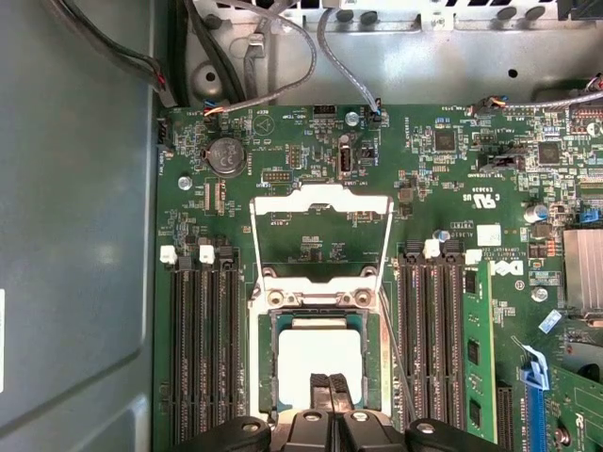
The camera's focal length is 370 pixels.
far object the point at [449, 21] vs the cpu at pixel [316, 350]: The point at [449, 21]
the point at [402, 369] z distance from camera: 20 cm
the point at [390, 362] camera depth: 20 cm
3D dist the point at [449, 21] to the cpu at pixel [316, 350]: 21 cm
